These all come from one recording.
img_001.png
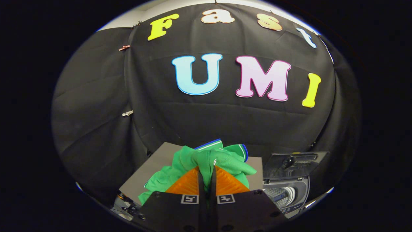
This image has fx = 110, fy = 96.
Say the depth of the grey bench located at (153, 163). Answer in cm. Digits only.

29.7

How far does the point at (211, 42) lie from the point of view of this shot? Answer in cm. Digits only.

51.0

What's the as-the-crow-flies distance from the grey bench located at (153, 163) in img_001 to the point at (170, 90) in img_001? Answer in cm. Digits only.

57.9

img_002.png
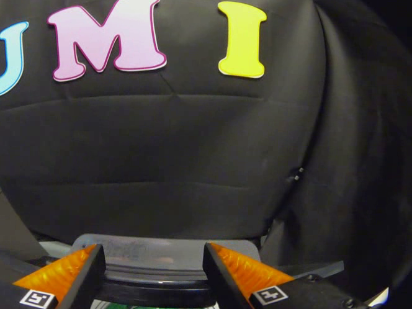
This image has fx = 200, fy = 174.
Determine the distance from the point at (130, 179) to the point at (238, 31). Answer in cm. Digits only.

72.0

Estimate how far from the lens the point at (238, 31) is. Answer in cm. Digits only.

53.5

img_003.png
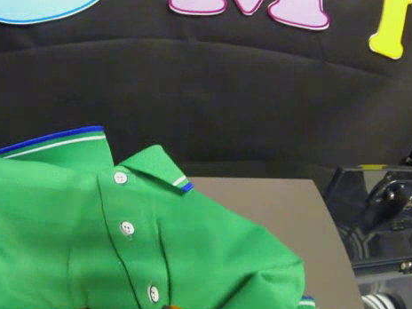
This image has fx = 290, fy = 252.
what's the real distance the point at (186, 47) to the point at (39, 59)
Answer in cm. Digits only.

32.0

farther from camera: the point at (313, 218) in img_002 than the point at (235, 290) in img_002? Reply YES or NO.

YES

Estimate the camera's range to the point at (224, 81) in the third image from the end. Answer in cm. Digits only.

62.3

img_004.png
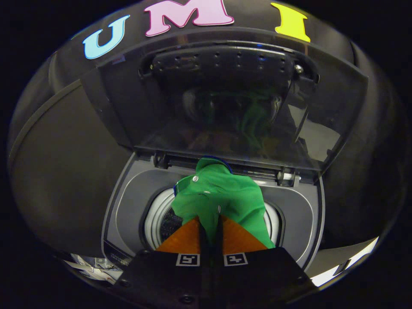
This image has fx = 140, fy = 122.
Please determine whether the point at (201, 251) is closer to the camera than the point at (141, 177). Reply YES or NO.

YES

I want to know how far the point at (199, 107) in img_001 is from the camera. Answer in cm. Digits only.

73.4

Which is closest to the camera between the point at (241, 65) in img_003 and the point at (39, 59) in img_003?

point at (39, 59) in img_003

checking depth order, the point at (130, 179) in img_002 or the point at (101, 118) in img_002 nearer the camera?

point at (101, 118) in img_002

